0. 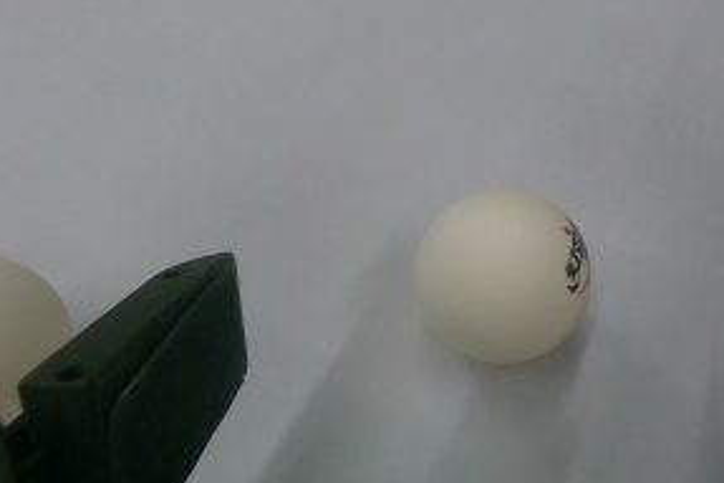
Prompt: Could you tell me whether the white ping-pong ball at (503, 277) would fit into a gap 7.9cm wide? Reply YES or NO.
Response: YES.

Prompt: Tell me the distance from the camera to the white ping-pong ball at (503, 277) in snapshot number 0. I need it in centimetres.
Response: 11.0cm.

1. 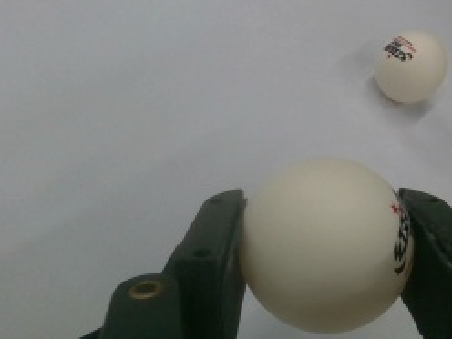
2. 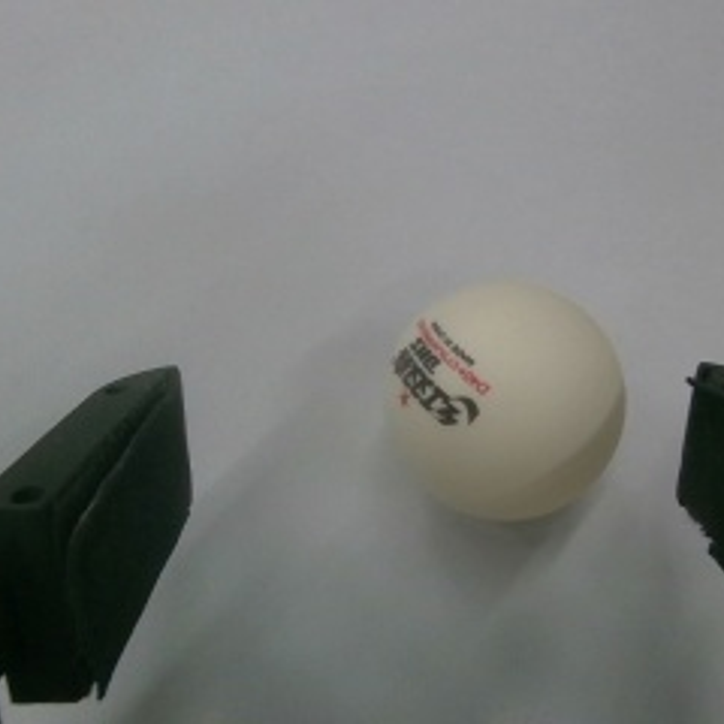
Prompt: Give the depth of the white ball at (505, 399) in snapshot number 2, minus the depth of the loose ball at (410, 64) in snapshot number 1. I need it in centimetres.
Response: -11.7cm.

